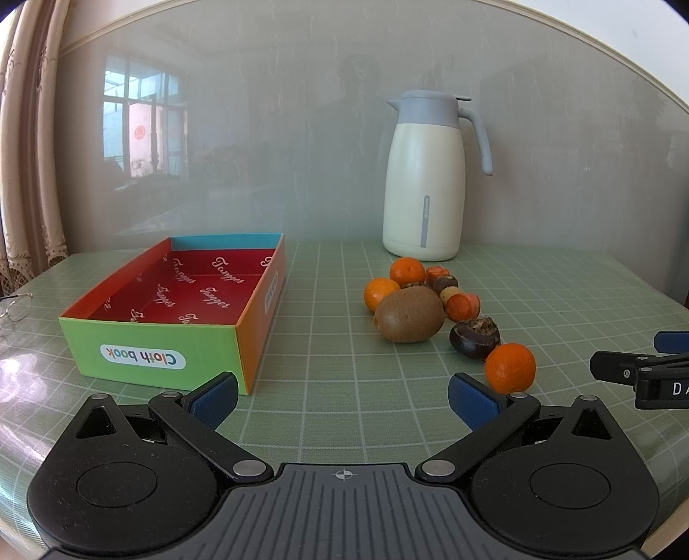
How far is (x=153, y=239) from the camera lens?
0.578m

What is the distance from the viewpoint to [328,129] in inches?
20.10

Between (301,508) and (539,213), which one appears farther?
(539,213)

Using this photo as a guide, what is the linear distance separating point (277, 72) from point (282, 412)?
0.550 metres

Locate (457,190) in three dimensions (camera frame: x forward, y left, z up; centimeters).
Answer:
(44.2, -16.9, 16.0)

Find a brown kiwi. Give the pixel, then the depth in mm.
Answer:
(409, 315), 260 mm

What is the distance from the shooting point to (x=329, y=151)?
0.528 meters

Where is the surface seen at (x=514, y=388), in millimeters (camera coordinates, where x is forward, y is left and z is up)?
(198, -120, -64)

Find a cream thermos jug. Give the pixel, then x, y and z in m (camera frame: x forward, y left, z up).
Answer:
[424,177], at (0.427, -0.115, 0.172)

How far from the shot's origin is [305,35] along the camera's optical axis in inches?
17.06

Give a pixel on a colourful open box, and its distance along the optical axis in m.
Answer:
(172,336), 0.186 m

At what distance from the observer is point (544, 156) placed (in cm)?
52.1

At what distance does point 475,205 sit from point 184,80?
61.4 cm

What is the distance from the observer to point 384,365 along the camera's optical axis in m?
0.251

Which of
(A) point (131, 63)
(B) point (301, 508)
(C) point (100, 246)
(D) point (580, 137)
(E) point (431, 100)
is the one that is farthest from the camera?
(C) point (100, 246)

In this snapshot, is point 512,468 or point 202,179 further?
point 202,179

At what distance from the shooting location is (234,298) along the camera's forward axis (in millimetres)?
350

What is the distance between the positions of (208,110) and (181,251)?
29.9 centimetres

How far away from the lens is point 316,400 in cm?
21.4

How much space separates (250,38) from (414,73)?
30.7 cm
